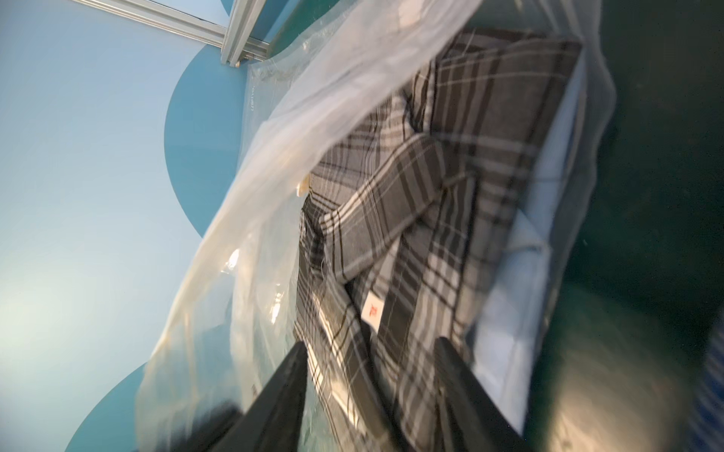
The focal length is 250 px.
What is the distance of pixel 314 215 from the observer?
0.823 ft

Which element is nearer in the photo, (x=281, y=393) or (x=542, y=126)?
(x=281, y=393)

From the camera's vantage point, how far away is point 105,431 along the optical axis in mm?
613

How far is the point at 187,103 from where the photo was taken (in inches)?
22.66

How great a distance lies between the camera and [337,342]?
190mm

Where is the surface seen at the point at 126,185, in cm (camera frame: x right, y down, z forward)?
(-50.2, -7.0, 54.5)

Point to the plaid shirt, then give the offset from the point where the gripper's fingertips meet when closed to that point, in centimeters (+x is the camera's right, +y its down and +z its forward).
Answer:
(470, 156), offset (5.1, -7.8, 2.4)

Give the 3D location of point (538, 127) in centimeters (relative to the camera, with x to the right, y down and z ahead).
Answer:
(7.1, -3.4, 10.0)

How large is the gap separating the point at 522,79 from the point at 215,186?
67.9 centimetres

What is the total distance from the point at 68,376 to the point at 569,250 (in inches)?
35.87

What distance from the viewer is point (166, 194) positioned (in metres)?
0.583

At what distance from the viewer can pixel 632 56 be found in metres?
0.094

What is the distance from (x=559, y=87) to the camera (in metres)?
0.097

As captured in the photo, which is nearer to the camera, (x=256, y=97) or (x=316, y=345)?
(x=316, y=345)

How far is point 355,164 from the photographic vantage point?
0.196 m

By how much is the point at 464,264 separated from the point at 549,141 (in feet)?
0.189

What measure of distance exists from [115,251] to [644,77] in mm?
795
